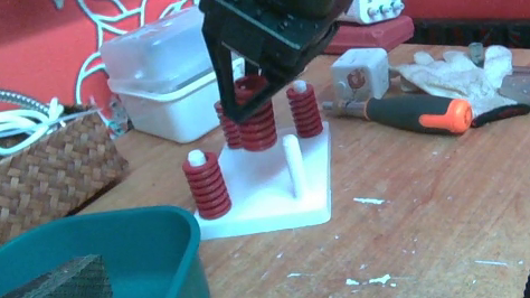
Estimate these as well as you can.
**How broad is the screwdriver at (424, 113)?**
~1.3 inches

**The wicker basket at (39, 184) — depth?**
~16.3 inches

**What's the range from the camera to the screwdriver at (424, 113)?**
~17.5 inches

